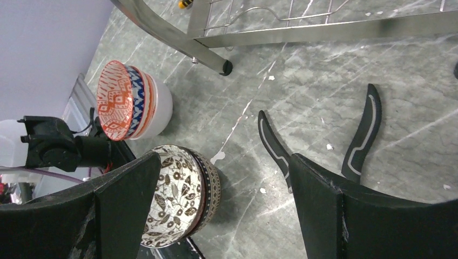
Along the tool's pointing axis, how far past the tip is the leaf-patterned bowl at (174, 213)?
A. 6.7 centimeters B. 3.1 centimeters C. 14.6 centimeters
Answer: B
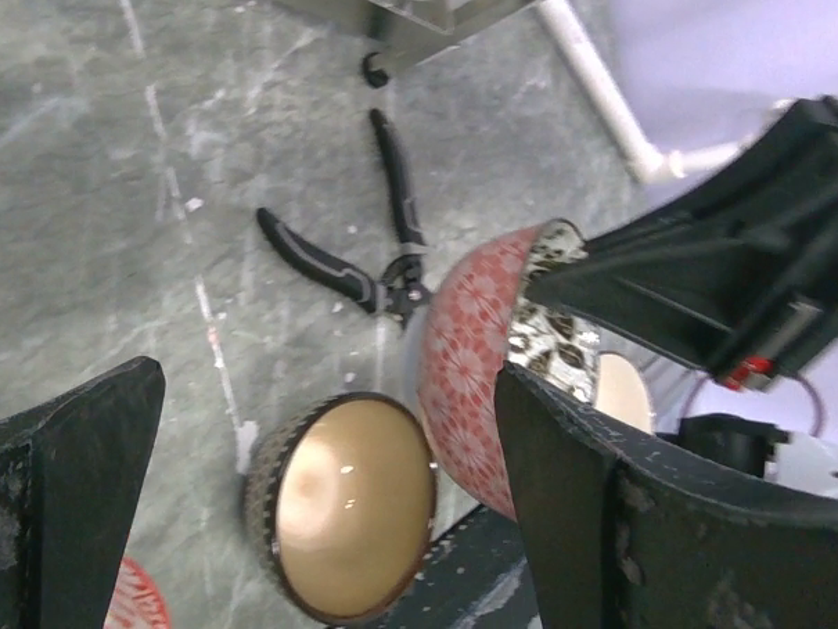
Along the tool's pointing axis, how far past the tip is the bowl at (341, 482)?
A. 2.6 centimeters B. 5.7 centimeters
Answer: B
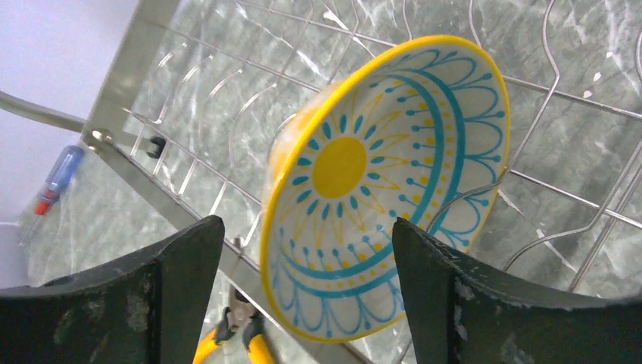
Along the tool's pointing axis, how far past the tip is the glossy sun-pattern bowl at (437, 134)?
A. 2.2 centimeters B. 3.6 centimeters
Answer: B
